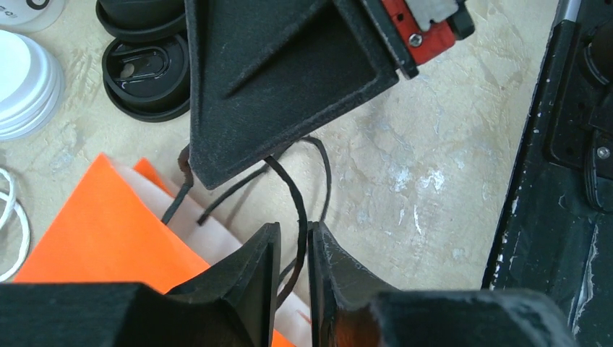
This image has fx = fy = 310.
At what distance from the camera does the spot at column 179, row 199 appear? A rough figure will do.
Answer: Around 24 centimetres.
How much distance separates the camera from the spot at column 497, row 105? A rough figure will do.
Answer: I'd estimate 26 centimetres.
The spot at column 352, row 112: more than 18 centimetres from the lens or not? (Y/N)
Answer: Y
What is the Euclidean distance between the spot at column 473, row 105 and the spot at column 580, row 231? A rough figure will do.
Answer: Estimated: 13 centimetres.
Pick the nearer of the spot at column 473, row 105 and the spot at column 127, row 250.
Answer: The spot at column 127, row 250 is in front.
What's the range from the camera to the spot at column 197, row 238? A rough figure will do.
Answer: 24 centimetres, roughly.
